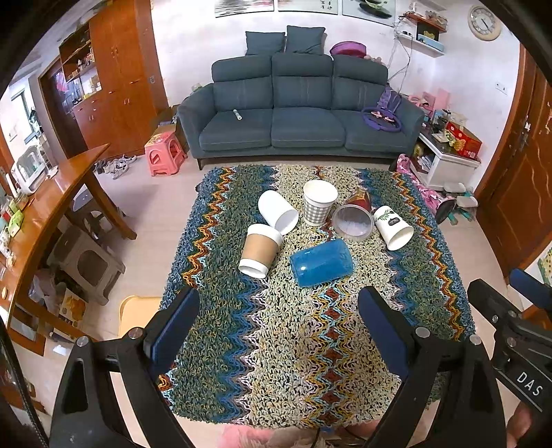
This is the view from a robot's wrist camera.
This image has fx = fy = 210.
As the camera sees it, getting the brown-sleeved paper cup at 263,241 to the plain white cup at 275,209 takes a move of 0.8 inches to the right, 2.4 inches up and 2.0 inches forward.
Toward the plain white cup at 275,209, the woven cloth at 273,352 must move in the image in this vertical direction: up.
